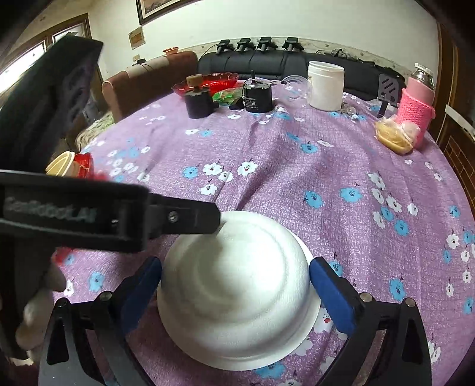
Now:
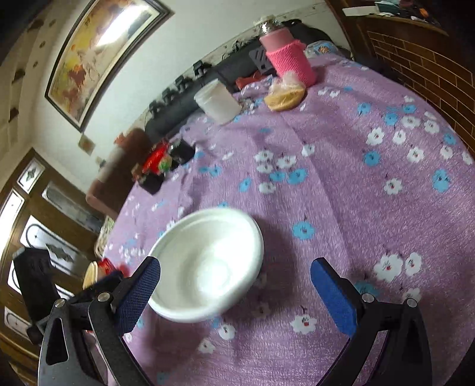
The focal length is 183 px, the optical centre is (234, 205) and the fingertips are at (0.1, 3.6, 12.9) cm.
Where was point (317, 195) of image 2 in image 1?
[413, 261]
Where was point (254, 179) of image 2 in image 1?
[367, 198]
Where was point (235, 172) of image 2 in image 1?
[336, 170]
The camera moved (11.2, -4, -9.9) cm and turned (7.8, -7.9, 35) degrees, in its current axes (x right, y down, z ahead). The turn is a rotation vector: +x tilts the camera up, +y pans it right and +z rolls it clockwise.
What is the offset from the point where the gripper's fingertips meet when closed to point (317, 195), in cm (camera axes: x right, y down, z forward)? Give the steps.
Same point in image 1: (413, 261)
Lens distortion: too large to triangulate
Depth ≈ 18.2 cm
Right of the camera ≈ 8.9 cm
Down from the camera ≈ -1.0 cm
Offset = (right, down, depth) - fingertips = (8.9, -1.0, 18.2) - (0.1, 3.6, 12.9) = (8.8, -4.6, 5.3) cm
Between the fingers? no
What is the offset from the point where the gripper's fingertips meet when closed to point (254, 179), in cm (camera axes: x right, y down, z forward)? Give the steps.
Same point in image 1: (367, 198)
Lens distortion: too large to triangulate
Depth ≈ 25.2 cm
Right of the camera = (x - centre x) * depth / focal length = (254 - 234) * 25.2 / 183 = 2.8 cm
Down from the camera = (y - centre y) * depth / focal length = (179 - 205) * 25.2 / 183 = -3.6 cm
Offset = (right, down, depth) - fingertips = (2.8, -3.6, 25.2) - (0.1, 3.6, 12.9) = (2.7, -7.2, 12.3) cm
Between the fingers? no
